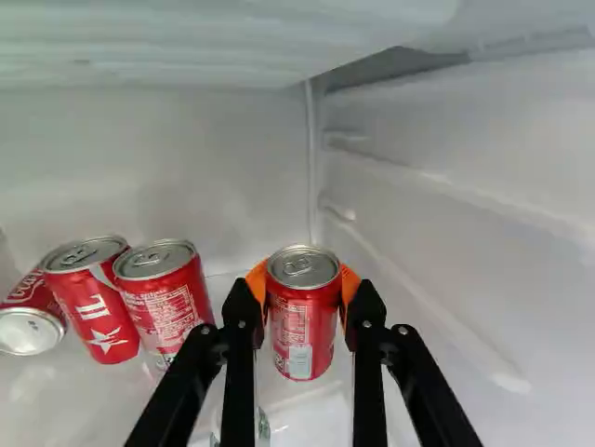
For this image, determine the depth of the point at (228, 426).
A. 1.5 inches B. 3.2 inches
B.

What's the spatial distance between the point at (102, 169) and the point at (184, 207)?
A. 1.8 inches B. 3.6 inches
B.

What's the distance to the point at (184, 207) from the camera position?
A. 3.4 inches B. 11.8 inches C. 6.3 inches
B.

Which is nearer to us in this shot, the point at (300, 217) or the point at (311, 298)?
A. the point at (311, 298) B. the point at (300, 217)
A.

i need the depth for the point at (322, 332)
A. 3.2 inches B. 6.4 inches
B.

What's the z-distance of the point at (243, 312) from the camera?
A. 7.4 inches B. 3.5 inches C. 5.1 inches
C.

